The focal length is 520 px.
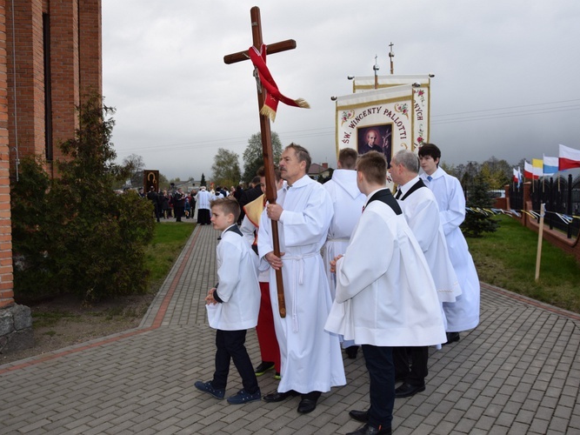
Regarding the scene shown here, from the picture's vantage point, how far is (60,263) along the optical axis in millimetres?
7383

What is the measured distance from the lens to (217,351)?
4.45 metres

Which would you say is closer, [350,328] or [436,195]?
[350,328]

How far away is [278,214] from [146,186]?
1875cm

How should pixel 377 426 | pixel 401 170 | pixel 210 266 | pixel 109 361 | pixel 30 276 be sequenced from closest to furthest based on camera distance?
pixel 377 426 < pixel 401 170 < pixel 109 361 < pixel 30 276 < pixel 210 266

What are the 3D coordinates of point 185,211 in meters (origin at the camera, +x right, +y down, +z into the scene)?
(-7.04, -0.38, 35.04)

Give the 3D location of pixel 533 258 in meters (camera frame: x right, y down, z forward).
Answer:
(5.76, 0.98, 12.25)

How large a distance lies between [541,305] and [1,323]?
23.9 ft

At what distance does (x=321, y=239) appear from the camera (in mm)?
4327

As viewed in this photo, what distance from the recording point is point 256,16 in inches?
163

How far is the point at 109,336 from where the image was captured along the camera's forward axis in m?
6.39

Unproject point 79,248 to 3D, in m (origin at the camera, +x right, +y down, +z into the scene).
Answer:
(-3.05, 0.45, 7.53)

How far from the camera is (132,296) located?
344 inches

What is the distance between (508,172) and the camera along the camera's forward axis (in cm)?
7382

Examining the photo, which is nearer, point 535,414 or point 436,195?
point 535,414

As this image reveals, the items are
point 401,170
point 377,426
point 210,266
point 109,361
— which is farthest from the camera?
point 210,266

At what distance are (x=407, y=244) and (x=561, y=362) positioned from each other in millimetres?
2897

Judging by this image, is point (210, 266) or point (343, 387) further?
point (210, 266)

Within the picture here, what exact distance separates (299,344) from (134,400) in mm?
1499

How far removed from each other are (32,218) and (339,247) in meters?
4.71

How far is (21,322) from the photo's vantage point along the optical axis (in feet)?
19.0

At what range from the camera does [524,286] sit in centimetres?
918

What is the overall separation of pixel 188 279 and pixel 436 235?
694 cm
